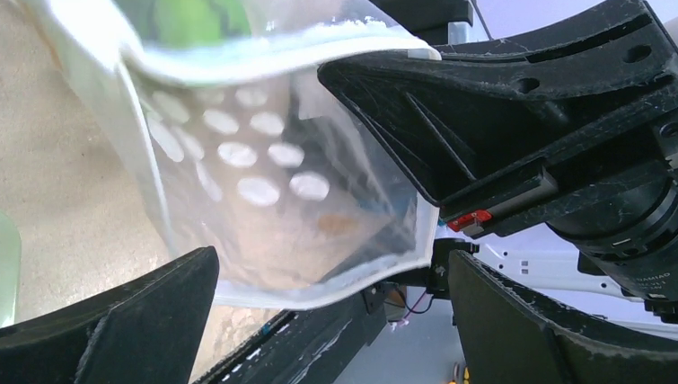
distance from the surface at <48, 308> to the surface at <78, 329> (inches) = 8.9
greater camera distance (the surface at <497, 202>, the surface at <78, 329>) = surface at <497, 202>
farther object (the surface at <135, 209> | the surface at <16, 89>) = surface at <135, 209>
